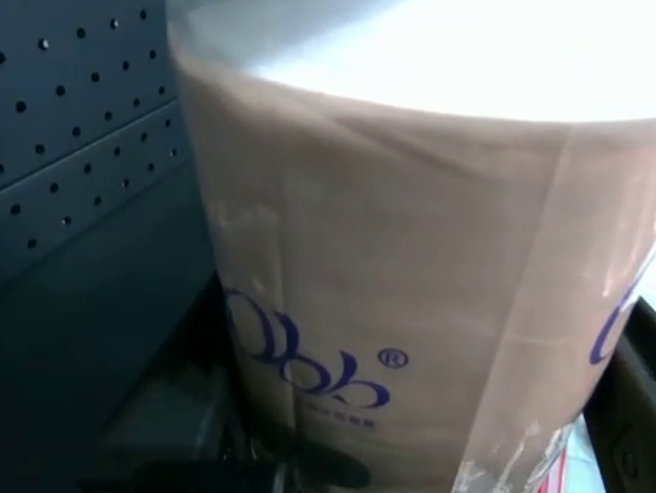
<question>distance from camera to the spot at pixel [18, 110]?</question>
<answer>0.280 m.</answer>
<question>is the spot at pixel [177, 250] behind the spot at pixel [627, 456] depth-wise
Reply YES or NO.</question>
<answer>YES.</answer>
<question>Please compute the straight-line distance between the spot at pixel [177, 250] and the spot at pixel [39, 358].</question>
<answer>0.101 m.</answer>
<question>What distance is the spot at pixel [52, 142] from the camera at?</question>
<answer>0.299 m.</answer>
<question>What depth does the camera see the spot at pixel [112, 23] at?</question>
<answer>0.323 m.</answer>
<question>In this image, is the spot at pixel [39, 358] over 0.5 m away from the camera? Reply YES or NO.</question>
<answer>NO.</answer>
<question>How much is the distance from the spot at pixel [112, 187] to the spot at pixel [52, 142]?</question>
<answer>0.054 m.</answer>
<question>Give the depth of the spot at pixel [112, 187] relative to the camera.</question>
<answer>0.348 m.</answer>
